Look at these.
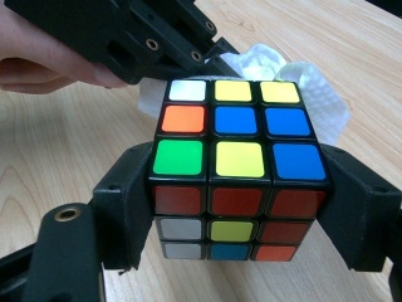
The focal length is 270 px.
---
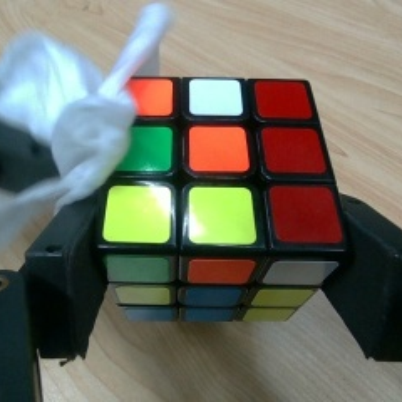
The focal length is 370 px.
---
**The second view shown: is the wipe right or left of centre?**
Left

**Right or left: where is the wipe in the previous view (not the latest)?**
Right

